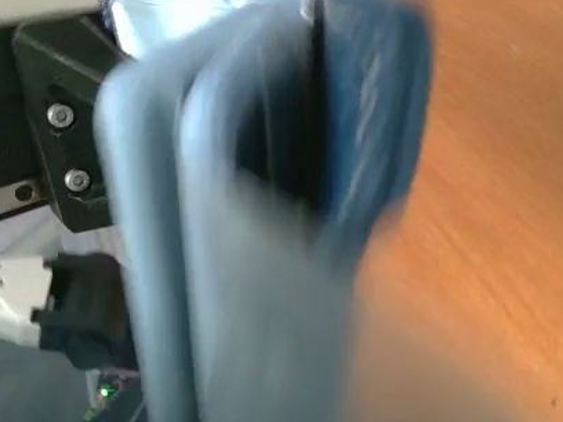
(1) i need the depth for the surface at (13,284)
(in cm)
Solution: 43cm.
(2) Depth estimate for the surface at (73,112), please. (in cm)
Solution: 16cm.
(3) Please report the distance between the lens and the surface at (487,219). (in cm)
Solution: 46cm.
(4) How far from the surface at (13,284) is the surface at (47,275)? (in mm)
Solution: 27mm.
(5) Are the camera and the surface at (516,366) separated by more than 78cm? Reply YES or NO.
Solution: NO.
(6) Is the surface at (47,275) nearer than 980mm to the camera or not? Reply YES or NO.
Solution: YES.
